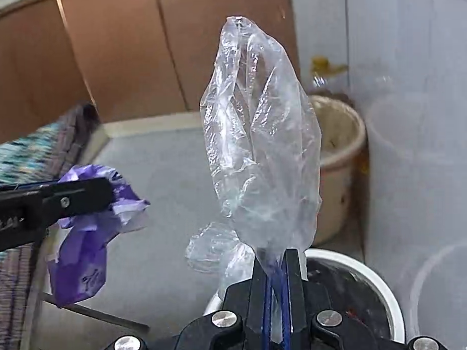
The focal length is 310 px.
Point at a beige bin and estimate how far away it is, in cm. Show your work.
Position in the image: (342, 126)
Edge pixels: (337, 100), (340, 228)
Apparent span = √((340 − 337)² + (228 − 100)²) = 128 px
Physical span ≈ 30.4 cm
Depth = focal length × physical span / apparent span = 310 × 30.4 / 128 = 73.6 cm
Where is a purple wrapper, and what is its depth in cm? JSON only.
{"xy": [79, 269], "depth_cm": 14.1}
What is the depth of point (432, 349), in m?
0.061
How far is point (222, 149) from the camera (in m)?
0.112
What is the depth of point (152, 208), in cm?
91.9
